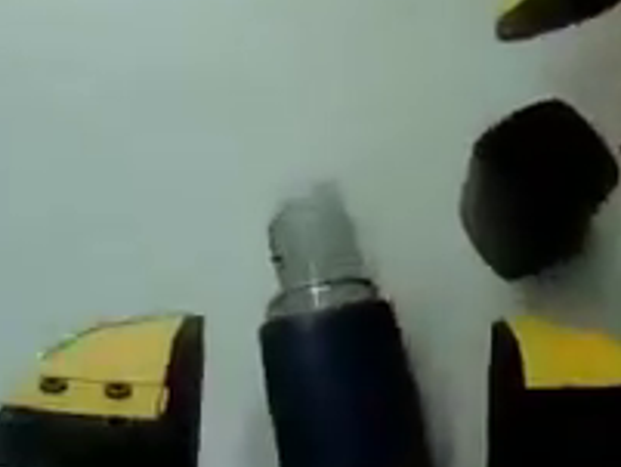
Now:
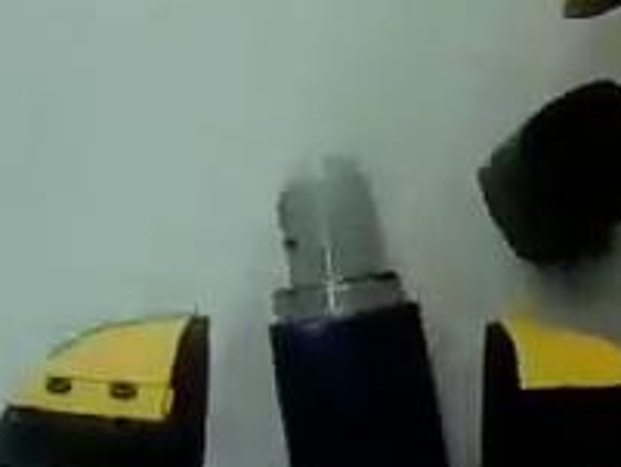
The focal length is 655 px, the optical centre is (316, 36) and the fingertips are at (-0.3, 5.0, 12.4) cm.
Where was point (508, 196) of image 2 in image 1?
[475, 207]
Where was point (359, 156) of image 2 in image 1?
[338, 179]
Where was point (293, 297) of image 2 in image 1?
[282, 303]
